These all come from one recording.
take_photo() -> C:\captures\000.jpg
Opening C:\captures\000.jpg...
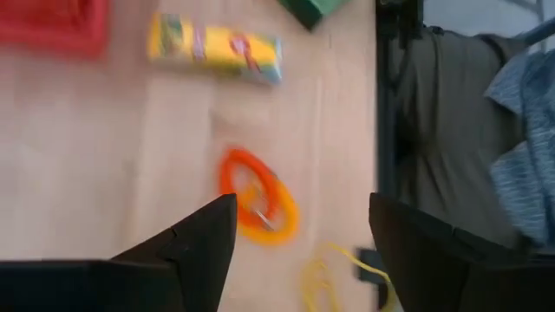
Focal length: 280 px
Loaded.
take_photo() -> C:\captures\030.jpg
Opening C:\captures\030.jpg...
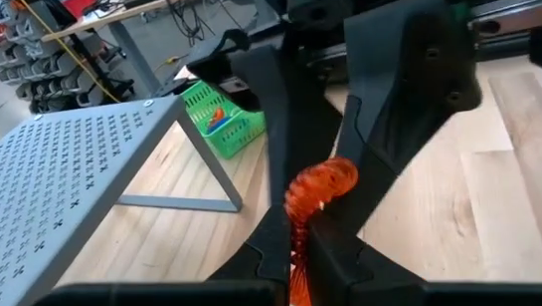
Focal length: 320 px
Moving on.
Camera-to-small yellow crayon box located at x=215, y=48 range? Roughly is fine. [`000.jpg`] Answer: 19 cm
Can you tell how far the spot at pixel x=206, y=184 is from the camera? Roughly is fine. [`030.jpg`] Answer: 43 cm
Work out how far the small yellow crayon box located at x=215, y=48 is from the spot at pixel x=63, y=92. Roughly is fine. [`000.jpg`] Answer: 10 cm
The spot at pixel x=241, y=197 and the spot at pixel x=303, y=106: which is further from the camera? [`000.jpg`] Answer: The spot at pixel x=303, y=106
